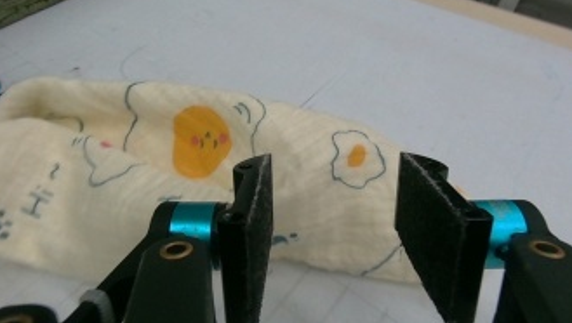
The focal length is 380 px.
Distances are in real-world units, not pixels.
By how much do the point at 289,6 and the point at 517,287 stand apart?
12.73 inches

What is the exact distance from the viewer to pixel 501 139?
0.739 ft

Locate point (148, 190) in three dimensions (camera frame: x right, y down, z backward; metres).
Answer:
(-0.060, 0.013, -0.167)

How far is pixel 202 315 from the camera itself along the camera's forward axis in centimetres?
5.5

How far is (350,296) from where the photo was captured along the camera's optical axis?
0.166 meters

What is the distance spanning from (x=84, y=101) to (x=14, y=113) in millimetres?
35

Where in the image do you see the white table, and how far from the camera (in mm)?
[451,75], 267 mm

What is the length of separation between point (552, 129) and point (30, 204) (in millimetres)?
291

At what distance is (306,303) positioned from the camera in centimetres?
16.5

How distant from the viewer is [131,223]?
0.536ft

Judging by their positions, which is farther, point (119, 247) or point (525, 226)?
point (119, 247)

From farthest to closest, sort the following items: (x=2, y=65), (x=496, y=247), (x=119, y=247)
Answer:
(x=2, y=65) → (x=119, y=247) → (x=496, y=247)

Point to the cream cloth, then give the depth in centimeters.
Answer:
[145,190], 16.7 centimeters

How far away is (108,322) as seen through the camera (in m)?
0.066

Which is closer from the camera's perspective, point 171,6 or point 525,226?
point 525,226

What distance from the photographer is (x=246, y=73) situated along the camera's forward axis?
0.907 ft

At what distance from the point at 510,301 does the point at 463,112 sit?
7.76 inches

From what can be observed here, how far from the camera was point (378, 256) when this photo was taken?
6.59 inches

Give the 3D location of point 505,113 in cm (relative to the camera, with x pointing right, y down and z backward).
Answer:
(14.1, -3.1, -23.9)
